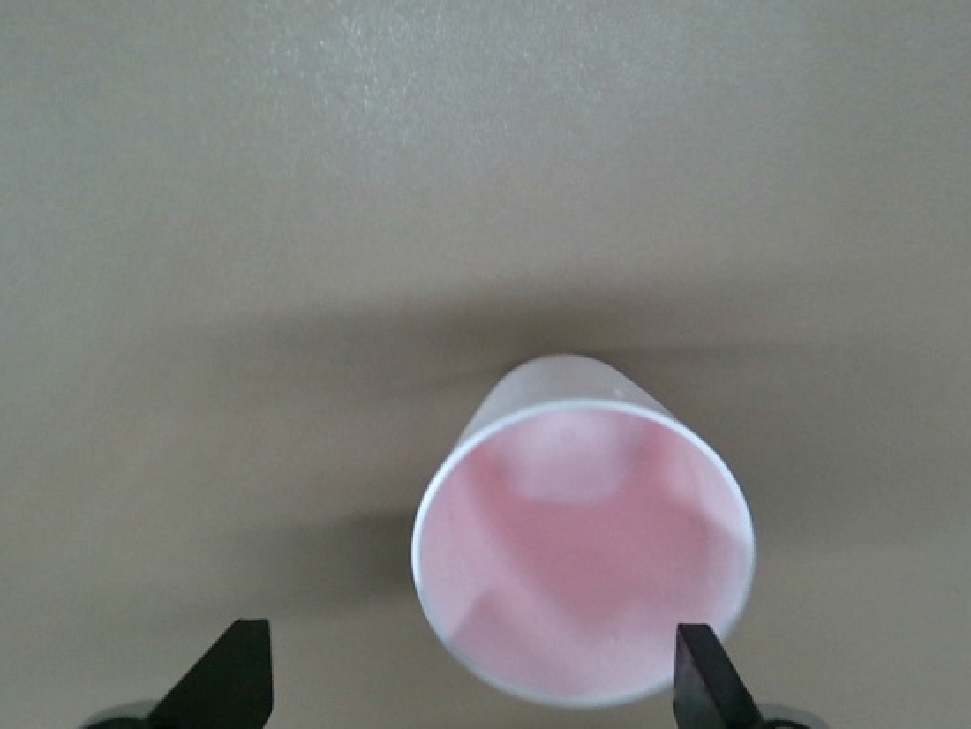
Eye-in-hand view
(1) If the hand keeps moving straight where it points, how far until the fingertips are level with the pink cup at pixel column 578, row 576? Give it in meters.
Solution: Still 0.033 meters.
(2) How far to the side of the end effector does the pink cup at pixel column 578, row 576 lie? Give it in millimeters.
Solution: I'd say 27 millimeters right.
